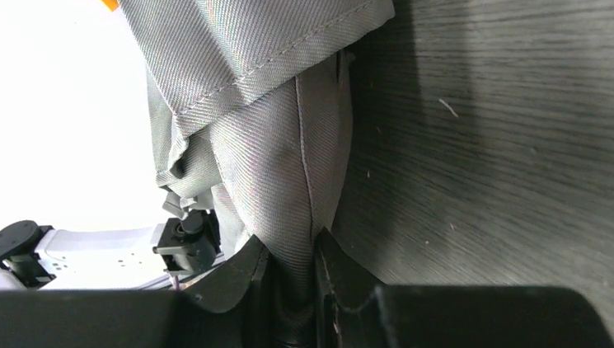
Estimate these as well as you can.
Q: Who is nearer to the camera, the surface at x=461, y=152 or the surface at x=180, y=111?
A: The surface at x=180, y=111
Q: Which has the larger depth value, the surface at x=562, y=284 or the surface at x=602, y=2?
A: The surface at x=562, y=284
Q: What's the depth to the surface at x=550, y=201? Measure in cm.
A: 10.5 cm
